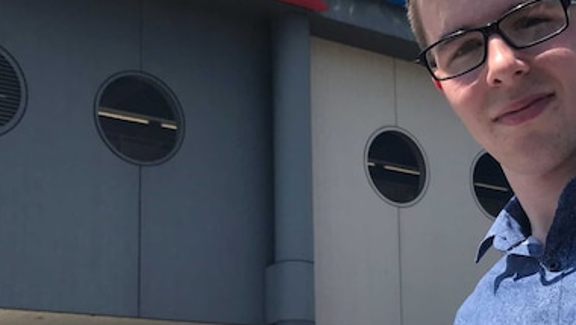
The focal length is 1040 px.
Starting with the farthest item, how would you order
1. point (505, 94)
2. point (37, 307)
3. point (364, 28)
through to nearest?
point (364, 28)
point (37, 307)
point (505, 94)

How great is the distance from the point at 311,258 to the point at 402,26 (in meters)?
4.76

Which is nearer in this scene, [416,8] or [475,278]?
[416,8]

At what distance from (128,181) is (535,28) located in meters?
15.8

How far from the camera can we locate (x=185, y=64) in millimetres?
18268

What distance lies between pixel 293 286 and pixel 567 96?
52.6 ft

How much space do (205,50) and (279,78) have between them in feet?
4.56

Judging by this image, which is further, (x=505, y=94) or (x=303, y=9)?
(x=303, y=9)

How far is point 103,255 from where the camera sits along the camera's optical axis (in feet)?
54.9

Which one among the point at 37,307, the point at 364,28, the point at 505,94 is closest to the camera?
the point at 505,94

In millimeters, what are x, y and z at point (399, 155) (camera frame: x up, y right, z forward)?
(133, 2182, 20202)

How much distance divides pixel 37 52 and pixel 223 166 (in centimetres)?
367

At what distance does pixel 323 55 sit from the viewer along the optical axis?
774 inches

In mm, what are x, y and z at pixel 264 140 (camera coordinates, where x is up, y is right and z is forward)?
(394, -418, 18887)

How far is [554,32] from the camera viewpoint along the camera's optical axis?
1747 mm

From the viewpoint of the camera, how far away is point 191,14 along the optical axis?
1856 centimetres

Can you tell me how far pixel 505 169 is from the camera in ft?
6.29

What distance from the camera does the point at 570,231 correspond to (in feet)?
5.65

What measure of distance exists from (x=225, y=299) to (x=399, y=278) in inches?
144

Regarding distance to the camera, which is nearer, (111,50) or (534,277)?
(534,277)

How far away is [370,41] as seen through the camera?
19.6 meters

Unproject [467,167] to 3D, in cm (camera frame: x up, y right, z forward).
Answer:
(-11, 364, 2085)

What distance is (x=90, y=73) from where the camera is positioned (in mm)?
17247
